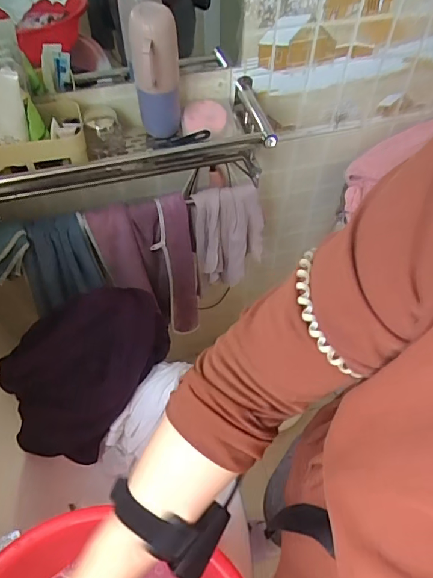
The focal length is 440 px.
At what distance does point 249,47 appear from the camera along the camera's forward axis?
713mm

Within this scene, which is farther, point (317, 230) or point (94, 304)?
point (317, 230)

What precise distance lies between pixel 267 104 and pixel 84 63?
77.6cm

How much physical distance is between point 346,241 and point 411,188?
58 millimetres

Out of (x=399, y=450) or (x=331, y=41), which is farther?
(x=331, y=41)

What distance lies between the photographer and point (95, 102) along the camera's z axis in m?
0.723

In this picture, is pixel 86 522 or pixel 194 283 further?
pixel 194 283

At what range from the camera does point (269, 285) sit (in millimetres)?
1250

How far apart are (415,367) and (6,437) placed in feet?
2.221

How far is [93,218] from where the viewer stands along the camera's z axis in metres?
0.769

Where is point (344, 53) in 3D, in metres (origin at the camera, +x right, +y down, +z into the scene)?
(0.229, -0.421, 0.795)

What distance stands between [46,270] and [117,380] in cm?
28.4

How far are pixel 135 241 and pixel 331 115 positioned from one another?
0.455 m

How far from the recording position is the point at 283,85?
78.8 centimetres

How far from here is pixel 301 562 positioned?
1.261 ft

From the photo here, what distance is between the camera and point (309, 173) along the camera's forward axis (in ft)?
3.159

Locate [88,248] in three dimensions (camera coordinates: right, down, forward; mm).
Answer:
(-229, -73, 797)

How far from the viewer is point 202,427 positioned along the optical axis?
35.9 cm

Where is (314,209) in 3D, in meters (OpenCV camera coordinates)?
(0.236, -0.191, 1.069)

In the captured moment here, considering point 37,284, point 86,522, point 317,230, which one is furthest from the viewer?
point 317,230

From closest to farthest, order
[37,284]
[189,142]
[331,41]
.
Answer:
[189,142] → [331,41] → [37,284]

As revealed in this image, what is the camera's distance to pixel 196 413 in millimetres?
359

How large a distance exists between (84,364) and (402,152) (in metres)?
0.761
